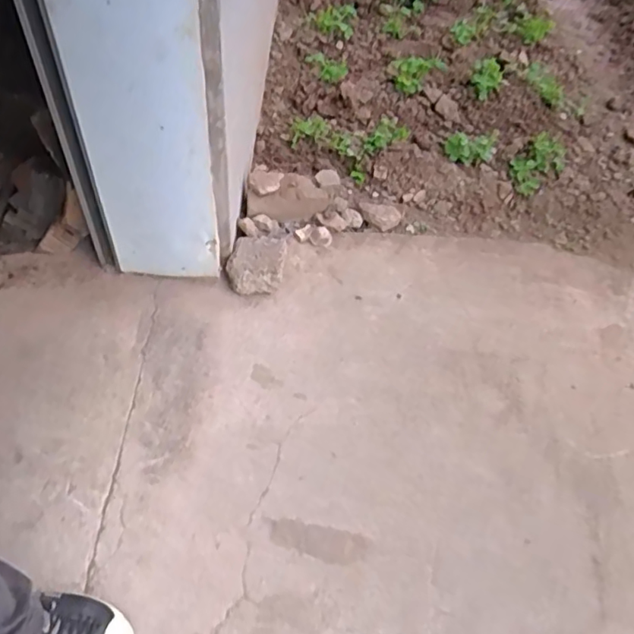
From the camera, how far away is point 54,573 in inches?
45.65

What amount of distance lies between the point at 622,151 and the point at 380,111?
3.403 ft

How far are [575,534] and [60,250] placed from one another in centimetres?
153.9

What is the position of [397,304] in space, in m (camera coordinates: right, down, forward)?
(0.240, -0.045, 1.781)

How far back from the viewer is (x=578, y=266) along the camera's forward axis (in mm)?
2040

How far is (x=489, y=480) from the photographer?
150.8 centimetres

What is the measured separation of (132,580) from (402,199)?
149.9 centimetres

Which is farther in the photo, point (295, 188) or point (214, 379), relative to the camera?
point (295, 188)

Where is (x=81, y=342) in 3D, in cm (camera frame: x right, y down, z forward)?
(-63.0, 6.6, 146.9)

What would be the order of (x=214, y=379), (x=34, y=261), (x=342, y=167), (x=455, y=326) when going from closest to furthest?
(x=214, y=379)
(x=34, y=261)
(x=455, y=326)
(x=342, y=167)

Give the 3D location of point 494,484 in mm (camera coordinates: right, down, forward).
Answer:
(430, 405, 1504)

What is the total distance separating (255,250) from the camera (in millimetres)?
1612

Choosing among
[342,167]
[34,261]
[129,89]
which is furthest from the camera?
[342,167]

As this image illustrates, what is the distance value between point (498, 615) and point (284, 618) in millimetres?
473

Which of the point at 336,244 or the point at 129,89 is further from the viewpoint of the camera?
the point at 336,244

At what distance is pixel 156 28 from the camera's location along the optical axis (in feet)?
3.06

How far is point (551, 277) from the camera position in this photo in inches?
77.21

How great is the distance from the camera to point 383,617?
1268mm

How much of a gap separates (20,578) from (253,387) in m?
0.64

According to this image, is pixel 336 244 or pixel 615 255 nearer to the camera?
pixel 336 244

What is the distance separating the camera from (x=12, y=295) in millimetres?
1539

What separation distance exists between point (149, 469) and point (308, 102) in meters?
1.65

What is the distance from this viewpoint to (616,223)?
2193 mm
